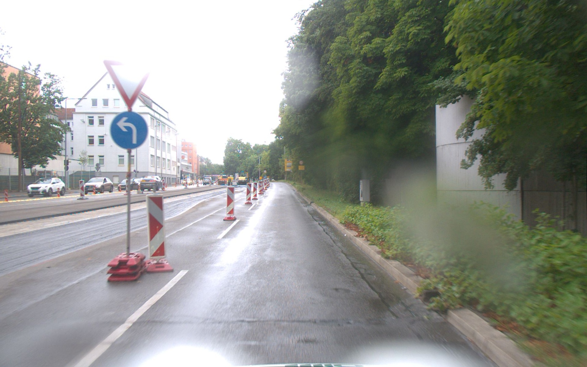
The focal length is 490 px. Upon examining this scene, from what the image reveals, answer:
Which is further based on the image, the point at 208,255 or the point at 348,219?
the point at 348,219

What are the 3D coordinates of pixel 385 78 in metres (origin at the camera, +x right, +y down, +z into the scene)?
(3.53, -3.90, 19.87)

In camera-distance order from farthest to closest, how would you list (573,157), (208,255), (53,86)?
(53,86)
(573,157)
(208,255)

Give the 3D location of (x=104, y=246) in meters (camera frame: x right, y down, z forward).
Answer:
(-4.47, 1.45, 11.39)

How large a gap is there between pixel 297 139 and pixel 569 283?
1896 inches

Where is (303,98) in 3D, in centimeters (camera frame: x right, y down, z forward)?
(35, -503, 3190)

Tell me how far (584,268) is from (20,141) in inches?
2253

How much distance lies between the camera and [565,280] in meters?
5.71

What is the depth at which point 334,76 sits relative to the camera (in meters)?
27.8

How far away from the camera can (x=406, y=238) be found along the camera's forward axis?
8350mm

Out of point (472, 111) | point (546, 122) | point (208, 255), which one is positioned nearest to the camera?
point (546, 122)

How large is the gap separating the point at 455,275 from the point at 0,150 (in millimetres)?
62028

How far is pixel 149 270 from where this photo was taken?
26.9ft

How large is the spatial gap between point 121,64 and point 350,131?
51.2 feet

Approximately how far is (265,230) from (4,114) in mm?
48380

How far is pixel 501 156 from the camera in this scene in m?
12.4

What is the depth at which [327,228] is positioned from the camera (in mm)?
15439

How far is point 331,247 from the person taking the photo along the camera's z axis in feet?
37.3

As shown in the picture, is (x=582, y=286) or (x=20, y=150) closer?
(x=582, y=286)

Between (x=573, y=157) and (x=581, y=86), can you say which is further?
(x=573, y=157)

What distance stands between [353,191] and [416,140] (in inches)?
324

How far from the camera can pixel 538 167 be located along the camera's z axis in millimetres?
13518

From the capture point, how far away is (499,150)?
13.1 meters
